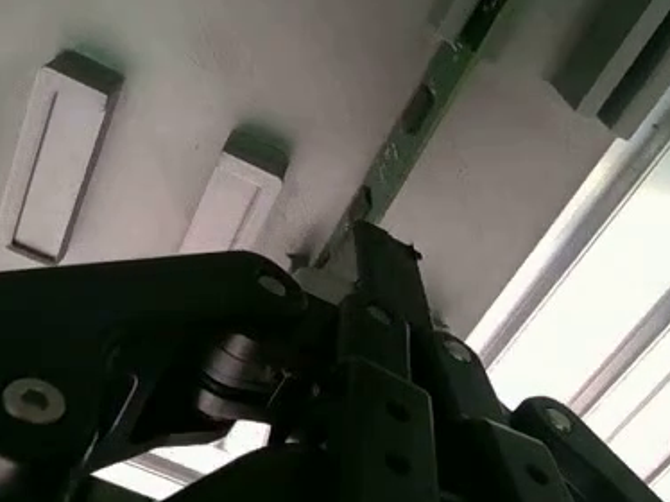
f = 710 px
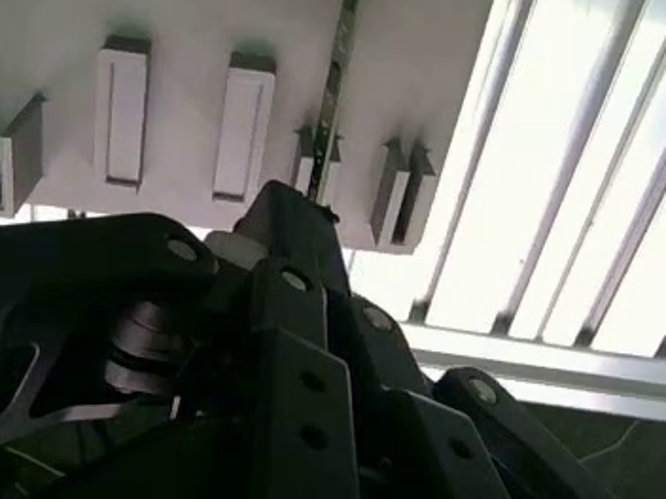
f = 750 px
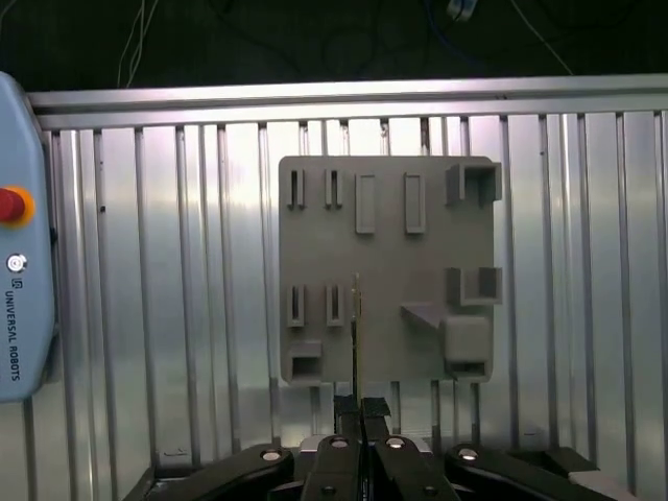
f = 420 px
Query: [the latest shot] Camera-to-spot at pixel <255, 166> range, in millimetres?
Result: Approx. 402 mm
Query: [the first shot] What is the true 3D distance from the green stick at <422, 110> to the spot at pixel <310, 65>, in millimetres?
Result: Approx. 30 mm
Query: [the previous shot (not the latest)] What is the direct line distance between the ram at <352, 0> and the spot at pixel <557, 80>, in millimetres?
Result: Approx. 88 mm
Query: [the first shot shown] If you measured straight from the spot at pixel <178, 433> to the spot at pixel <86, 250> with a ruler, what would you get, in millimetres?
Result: Approx. 116 mm
